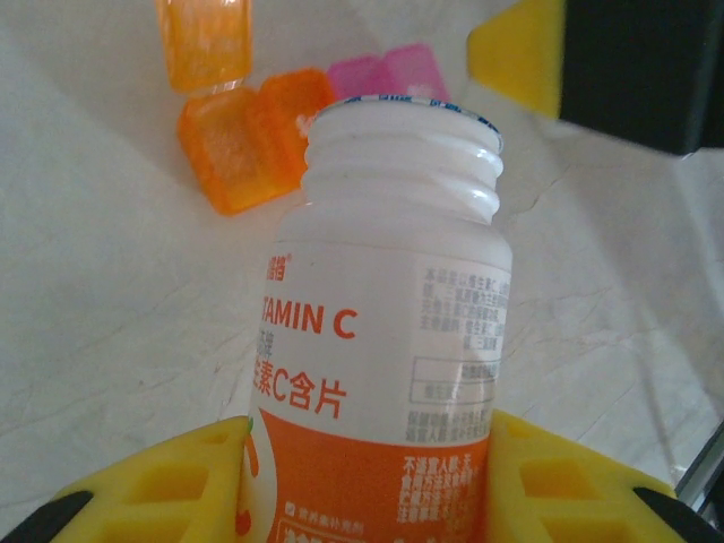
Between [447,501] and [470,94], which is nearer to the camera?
[447,501]

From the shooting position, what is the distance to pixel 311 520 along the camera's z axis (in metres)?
0.066

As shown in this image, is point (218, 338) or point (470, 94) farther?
point (470, 94)

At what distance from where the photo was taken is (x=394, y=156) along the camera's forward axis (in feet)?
0.235

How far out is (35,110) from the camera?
0.138 m

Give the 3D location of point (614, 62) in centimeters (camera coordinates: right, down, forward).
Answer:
(6.6, -5.3, 11.1)

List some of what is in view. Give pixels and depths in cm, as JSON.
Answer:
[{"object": "uncapped bottle", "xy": [390, 307], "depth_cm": 6.8}]

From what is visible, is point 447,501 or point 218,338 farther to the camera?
point 218,338

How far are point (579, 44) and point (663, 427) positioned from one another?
12.19 inches

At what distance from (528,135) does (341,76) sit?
141 mm

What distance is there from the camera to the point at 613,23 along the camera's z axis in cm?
10.8

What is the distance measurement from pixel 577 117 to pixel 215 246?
125 mm

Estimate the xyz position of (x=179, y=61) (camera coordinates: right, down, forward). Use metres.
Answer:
(-0.052, -0.062, 0.130)

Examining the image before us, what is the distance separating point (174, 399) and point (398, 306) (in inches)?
4.59

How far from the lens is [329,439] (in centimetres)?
6.7

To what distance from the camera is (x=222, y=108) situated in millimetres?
147

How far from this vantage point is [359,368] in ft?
0.221

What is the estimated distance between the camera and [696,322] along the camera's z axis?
35.1cm
